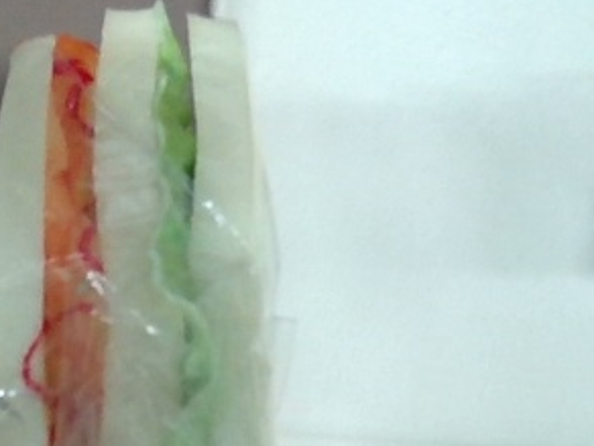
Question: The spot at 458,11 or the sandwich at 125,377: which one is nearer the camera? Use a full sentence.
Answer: Between the spot at 458,11 and the sandwich at 125,377, the one closer to the camera is the sandwich.

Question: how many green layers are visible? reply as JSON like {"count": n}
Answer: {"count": 1}

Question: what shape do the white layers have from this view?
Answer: They look like long, narrow upright strips.

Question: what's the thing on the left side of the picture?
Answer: a sandwich in clear plastic wrap

